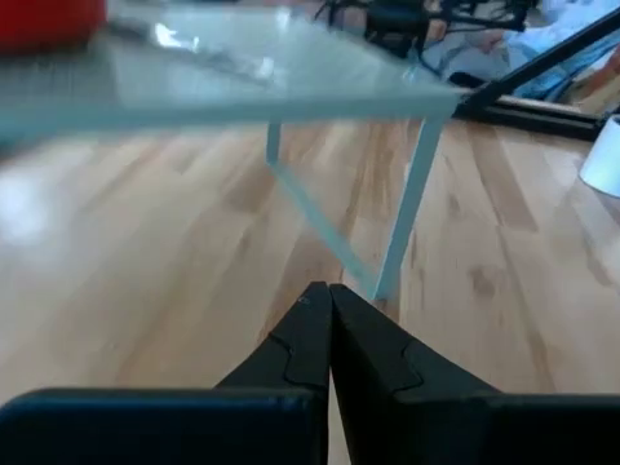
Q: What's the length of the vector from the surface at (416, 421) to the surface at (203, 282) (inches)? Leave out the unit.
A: 10.4
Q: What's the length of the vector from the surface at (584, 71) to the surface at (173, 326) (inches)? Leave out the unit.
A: 80.7
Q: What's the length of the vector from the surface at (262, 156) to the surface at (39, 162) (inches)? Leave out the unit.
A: 9.0
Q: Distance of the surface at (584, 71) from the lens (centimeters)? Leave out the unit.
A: 175.8
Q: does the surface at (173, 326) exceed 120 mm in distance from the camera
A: yes
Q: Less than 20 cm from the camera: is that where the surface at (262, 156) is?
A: no
